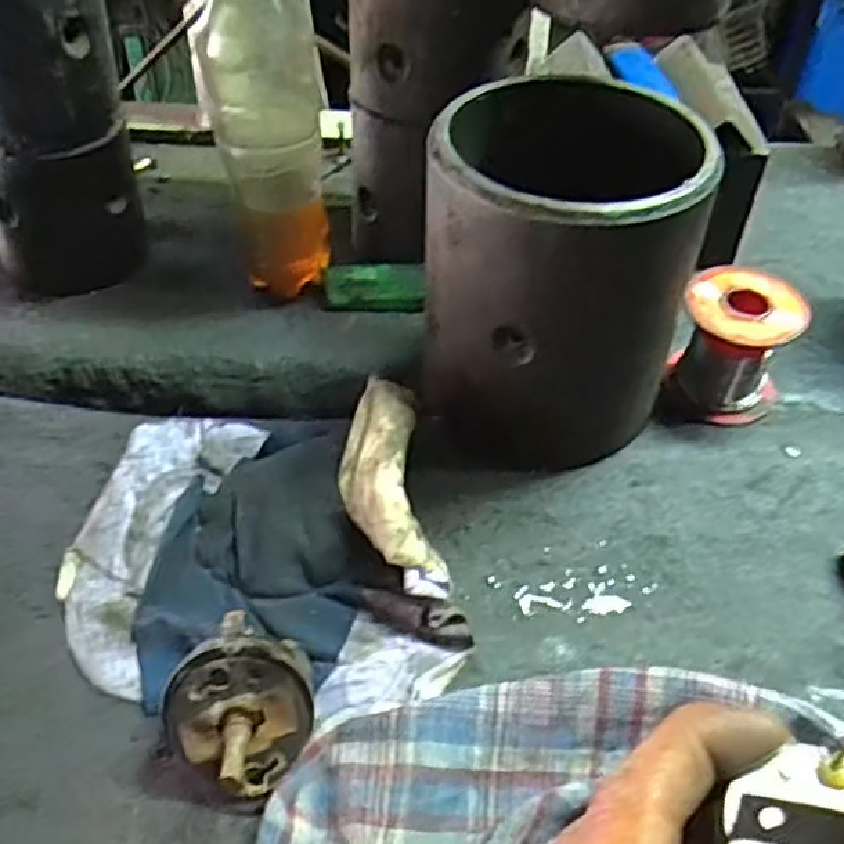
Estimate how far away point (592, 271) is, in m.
0.314
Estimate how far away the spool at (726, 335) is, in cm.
39.8
